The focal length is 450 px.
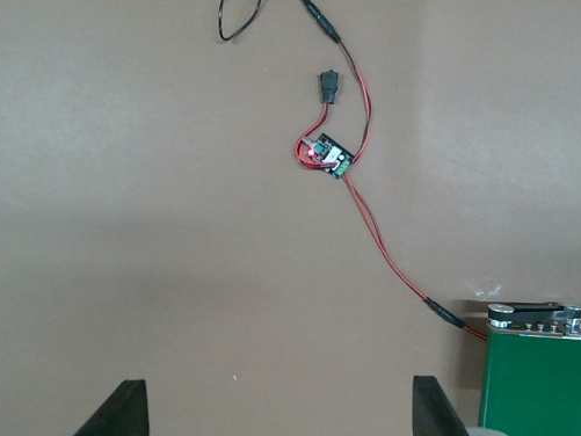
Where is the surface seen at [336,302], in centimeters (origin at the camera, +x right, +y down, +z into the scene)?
(5.9, 10.7, 57.0)

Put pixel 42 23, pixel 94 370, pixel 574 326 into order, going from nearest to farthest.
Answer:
1. pixel 574 326
2. pixel 42 23
3. pixel 94 370

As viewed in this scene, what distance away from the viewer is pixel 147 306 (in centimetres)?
58.1

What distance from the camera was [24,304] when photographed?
587 mm

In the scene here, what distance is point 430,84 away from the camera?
53.9cm

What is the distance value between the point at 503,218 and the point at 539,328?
137mm

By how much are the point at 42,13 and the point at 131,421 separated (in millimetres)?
575

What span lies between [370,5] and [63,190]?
1.448 feet

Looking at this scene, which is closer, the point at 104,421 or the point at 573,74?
the point at 104,421

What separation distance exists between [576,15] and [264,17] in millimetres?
377

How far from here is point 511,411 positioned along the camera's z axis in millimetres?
503

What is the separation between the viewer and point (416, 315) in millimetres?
567

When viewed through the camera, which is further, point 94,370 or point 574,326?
point 94,370

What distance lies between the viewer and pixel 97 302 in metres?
0.583

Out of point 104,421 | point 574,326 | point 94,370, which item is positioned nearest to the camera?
point 104,421

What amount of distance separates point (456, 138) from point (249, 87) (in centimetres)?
26.1

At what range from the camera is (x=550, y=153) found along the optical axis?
0.539 meters

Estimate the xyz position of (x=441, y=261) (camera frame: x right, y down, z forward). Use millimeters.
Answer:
(190, 55, 559)

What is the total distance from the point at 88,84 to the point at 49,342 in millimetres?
333

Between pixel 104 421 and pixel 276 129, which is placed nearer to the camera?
pixel 104 421

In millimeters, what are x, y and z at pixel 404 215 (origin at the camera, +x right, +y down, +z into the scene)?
(142, -4, 556)

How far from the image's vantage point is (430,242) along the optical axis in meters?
0.557

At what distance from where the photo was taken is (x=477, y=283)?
1.834 feet
